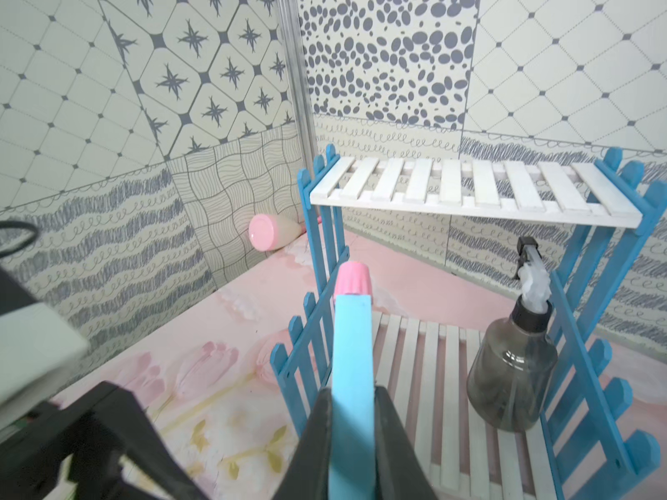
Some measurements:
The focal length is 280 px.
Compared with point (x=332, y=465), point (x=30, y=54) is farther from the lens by 30 cm.
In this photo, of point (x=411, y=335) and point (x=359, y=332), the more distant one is point (x=411, y=335).
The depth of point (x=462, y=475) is 30 cm.
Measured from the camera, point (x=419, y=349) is 43 cm away.
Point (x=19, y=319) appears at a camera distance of 9 cm.
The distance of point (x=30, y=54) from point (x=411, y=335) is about 63 cm.
